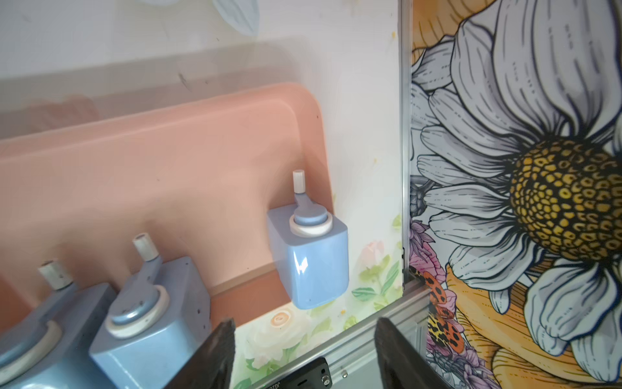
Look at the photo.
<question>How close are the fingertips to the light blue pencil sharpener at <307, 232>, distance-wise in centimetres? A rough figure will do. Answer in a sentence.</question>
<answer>The Euclidean distance from the gripper fingertips to the light blue pencil sharpener at <307, 232> is 8cm.</answer>
